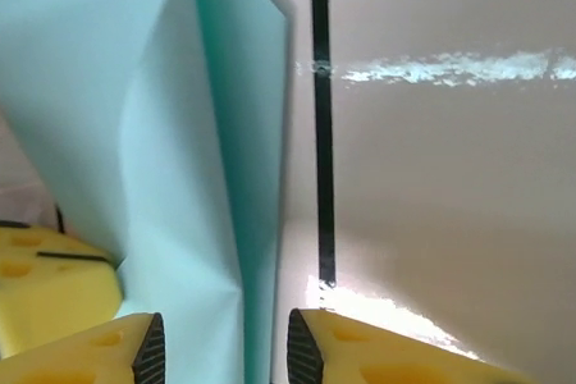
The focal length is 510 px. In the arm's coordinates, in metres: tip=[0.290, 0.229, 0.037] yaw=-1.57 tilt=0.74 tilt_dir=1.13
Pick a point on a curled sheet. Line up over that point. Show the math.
Curled sheet: at (112, 23)
Where the gripper would land: (303, 286)
Offset right in the picture ≈ -0.056 m
Offset up in the picture ≈ 0.062 m
Picture right, in the arm's axes = (cos(yaw), sin(yaw)) = (cos(-1.57), sin(-1.57)) = (0.001, -1.000)
Picture up, in the arm's axes = (-sin(yaw), cos(yaw)) = (1.000, 0.001)
Move = offset right × picture right + offset up × picture up = -0.056 × (0.001, -1.000) + 0.062 × (1.000, 0.001) = (0.062, 0.056) m
New position = tip + move = (0.290, 0.229) + (0.062, 0.056) = (0.352, 0.285) m
Length of the move = √(0.062² + 0.056²) = 0.084 m
Lined up to begin with (within 0.02 m)? 0.084 ≥ 0.02, so no
